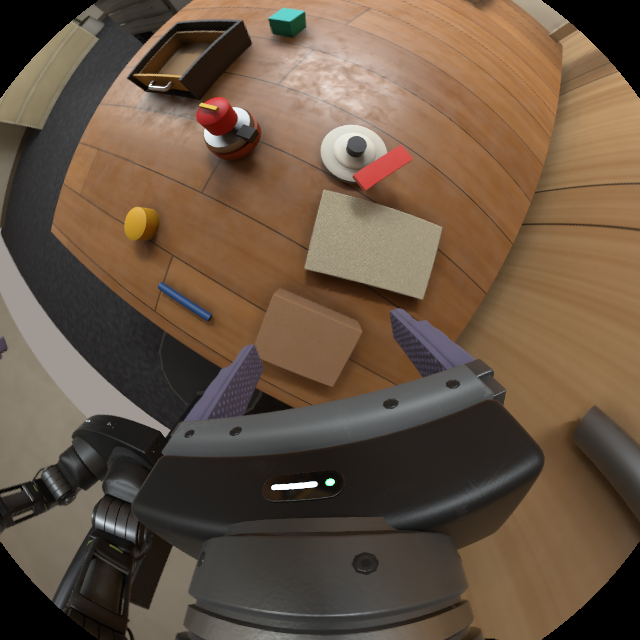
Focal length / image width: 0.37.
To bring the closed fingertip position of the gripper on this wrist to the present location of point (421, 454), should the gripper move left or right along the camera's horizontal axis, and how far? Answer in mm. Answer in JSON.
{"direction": "right", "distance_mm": 19}

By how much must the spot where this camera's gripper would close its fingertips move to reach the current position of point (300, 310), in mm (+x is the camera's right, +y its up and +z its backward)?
(-35, 32, -191)

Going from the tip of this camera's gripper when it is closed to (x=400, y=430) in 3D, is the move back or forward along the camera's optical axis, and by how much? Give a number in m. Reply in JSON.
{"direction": "back", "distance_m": 0.131}

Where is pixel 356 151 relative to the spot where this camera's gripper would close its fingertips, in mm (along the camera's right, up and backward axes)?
(56, 288, -122)

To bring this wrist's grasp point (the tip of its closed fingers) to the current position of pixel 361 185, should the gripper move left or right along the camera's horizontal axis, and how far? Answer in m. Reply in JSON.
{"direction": "right", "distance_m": 0.059}

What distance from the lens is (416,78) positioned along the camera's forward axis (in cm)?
27.9

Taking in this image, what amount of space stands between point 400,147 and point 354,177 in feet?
0.313

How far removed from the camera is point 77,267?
1107mm

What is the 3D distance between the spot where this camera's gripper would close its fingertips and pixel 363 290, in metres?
0.262

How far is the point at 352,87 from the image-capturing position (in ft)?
0.981

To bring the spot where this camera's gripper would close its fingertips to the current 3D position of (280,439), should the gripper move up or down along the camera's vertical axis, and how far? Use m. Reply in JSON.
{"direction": "down", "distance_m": 0.017}

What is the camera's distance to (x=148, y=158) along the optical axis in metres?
0.337

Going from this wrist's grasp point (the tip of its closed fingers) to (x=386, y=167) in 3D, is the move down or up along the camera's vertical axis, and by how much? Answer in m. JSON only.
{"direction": "up", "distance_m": 0.248}

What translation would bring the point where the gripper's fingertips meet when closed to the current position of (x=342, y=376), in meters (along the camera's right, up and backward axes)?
(0.044, -0.101, -0.294)

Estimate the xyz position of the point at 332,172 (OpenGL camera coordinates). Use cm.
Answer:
(2.2, 25.4, -34.9)

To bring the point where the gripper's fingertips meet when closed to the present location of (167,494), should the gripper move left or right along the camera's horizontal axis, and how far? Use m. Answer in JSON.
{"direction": "left", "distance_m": 0.045}

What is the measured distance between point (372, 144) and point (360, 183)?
0.109m

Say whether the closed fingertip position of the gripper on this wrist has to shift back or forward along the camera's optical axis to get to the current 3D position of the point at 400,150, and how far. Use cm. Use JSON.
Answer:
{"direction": "forward", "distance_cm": 9.8}

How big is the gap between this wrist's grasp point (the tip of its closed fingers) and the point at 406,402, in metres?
0.125

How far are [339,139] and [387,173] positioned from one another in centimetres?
11.6
